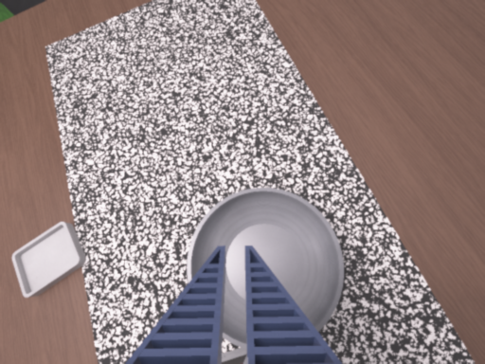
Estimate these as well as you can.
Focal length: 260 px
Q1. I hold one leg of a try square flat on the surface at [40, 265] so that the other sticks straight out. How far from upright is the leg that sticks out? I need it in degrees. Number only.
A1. 0

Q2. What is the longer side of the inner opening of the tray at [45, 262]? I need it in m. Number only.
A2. 0.063

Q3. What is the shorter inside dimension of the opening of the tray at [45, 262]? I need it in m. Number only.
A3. 0.050

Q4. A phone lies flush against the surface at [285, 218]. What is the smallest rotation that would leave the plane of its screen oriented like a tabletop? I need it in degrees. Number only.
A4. 33

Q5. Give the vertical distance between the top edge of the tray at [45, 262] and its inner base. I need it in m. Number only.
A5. 0.008

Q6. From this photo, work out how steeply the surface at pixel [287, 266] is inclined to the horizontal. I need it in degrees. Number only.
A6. 0

